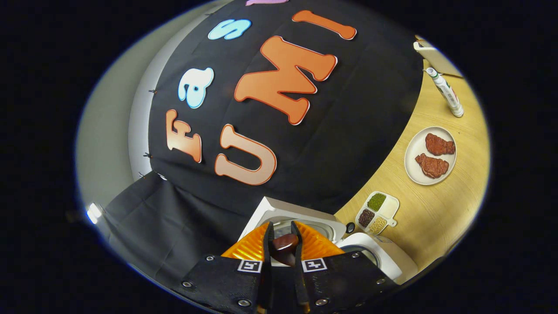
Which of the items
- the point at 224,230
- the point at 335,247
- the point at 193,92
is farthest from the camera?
the point at 224,230

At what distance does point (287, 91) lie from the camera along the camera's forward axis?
470 mm

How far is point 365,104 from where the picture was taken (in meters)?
0.439

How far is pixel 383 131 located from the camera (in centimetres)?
47.6

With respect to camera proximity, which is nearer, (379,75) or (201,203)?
(379,75)

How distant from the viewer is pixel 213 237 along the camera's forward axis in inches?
24.72

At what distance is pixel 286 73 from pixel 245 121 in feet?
0.922

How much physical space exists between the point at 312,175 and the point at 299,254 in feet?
1.929

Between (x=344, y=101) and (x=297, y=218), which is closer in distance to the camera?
(x=297, y=218)

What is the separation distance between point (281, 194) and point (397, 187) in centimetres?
54.9

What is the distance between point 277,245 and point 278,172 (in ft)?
1.854

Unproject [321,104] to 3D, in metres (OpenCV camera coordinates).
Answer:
(0.155, -0.238, 0.479)

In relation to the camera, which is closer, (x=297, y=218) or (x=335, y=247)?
(x=335, y=247)

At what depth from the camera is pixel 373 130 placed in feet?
1.588

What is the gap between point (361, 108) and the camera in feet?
1.481

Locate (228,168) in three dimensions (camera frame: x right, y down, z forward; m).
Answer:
(-0.280, 0.054, 0.709)

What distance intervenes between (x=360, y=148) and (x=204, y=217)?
0.974m

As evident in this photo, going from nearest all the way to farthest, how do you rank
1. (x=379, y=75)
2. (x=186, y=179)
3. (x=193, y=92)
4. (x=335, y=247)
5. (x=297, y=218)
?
(x=335, y=247), (x=297, y=218), (x=379, y=75), (x=193, y=92), (x=186, y=179)

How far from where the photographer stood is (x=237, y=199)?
802 millimetres

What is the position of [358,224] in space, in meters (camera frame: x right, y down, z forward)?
(0.269, 0.256, 0.388)

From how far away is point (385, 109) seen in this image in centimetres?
42.6

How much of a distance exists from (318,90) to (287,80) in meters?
0.126

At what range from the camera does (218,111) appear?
567 millimetres
